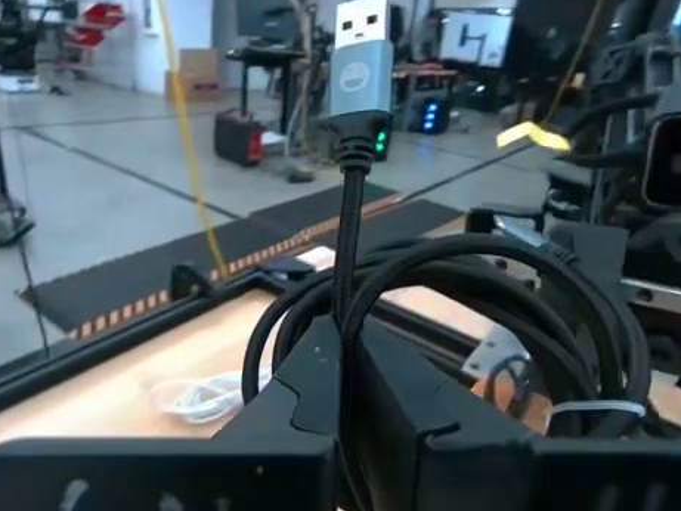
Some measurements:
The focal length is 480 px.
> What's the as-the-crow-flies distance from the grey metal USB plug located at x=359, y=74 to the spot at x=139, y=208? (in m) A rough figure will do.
3.2 m
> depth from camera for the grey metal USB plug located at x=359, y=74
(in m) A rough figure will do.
It's about 0.1 m away.
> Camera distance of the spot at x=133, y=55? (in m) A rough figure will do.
Roughly 5.7 m.
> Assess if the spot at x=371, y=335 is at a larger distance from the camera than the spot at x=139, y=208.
Nope.
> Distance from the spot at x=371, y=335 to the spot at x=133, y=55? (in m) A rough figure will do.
I get 6.7 m.
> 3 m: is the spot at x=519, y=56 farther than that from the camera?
Yep.
